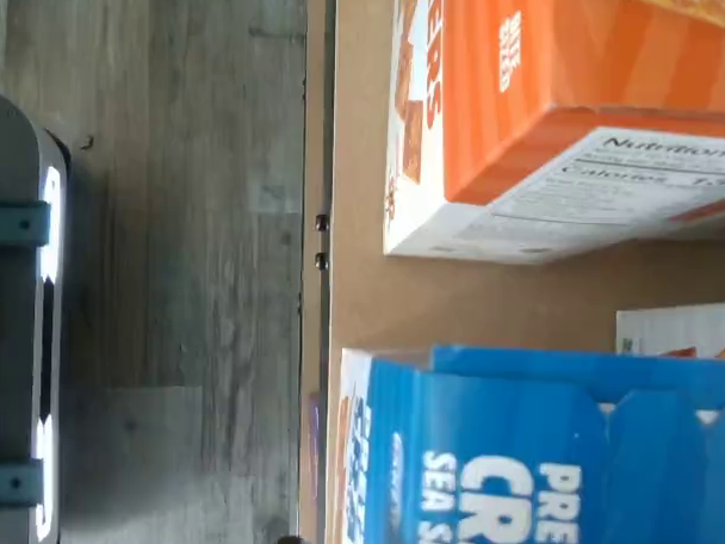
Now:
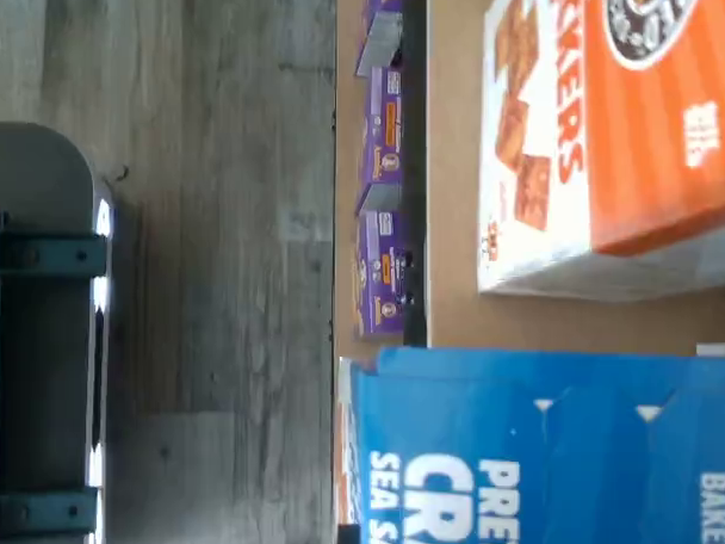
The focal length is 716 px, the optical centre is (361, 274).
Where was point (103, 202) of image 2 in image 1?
[51, 169]
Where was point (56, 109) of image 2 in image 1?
[19, 75]
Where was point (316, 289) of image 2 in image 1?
[286, 261]
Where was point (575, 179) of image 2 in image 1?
[436, 122]
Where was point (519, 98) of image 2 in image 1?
[408, 39]
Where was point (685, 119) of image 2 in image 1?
[500, 36]
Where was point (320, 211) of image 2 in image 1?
[291, 182]
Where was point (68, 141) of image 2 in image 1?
[13, 105]
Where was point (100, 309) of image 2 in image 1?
[50, 280]
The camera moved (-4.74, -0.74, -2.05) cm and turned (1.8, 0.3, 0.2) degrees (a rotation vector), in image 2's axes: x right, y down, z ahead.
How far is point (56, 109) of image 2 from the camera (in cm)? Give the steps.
Same point in image 1: (19, 75)
Lens distortion: small
Without the rotation = (19, 75) rotated by (-1.8, -0.3, -0.2) degrees = (17, 100)
Shift in x = 17 - 56 = -39 px
Pixels from centre = 17 - 361 = -344 px
Depth = (focal length * move right - pixels from centre * move ahead) / shift = (716 * (-4.74) - (-344) * (-2.05)) / (-39) = (-3393.84 - 705.2) / (-39) = -4099.04 / (-39) = 105.1 cm
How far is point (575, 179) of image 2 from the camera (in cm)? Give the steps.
Same point in image 1: (436, 122)
Lens distortion: small
Without the rotation = (436, 122) rotated by (-1.8, -0.3, -0.2) degrees = (431, 145)
Shift in x = 431 - 575 = -144 px
Pixels from centre = 431 - 361 = 70 px
Depth = (focal length * move right - pixels from centre * move ahead) / shift = (716 * (-4.74) - 70 * (-2.05)) / (-144) = (-3393.84 - (-143.5)) / (-144) = -3250.34 / (-144) = 22.6 cm
